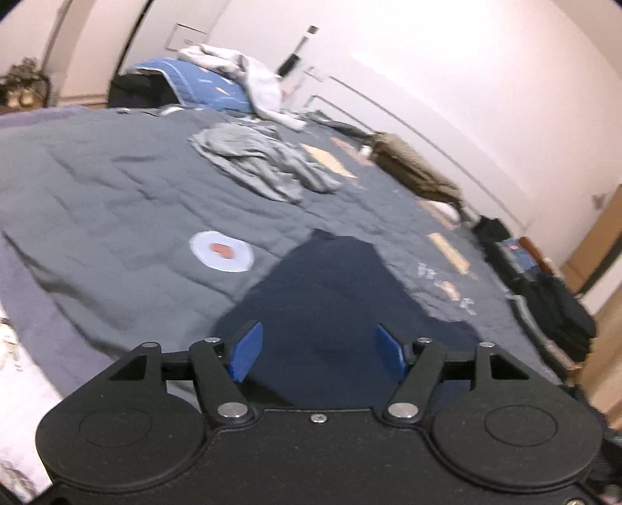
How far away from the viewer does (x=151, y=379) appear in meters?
0.069

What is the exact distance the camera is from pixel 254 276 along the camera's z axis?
0.305 m

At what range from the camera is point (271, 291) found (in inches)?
10.55

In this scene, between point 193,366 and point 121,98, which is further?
point 121,98

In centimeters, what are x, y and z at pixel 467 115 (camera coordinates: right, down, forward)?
(100.6, -94.3, 161.0)

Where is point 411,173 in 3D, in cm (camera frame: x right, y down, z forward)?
(51.2, -45.6, 150.6)

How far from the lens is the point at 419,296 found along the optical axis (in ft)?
1.741

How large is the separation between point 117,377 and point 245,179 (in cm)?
42.2

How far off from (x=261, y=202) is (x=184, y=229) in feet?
0.563

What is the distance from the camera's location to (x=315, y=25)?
160.1 cm

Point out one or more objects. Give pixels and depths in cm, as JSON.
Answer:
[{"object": "crumpled grey garment", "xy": [260, 163], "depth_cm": 47.7}, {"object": "navy blue garment", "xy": [326, 295], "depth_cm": 29.6}, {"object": "grey bedspread", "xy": [97, 202], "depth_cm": 23.8}, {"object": "olive garment", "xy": [416, 171], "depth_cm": 149.2}]

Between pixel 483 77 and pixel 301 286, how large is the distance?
6.799 ft

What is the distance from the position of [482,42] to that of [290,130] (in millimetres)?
1639

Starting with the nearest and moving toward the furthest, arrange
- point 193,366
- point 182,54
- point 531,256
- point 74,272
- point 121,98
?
point 193,366 → point 74,272 → point 121,98 → point 182,54 → point 531,256

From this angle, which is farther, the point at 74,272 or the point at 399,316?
the point at 399,316

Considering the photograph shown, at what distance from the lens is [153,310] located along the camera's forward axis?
0.204m

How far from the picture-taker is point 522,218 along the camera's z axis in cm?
174.5

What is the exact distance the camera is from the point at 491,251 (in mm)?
1310
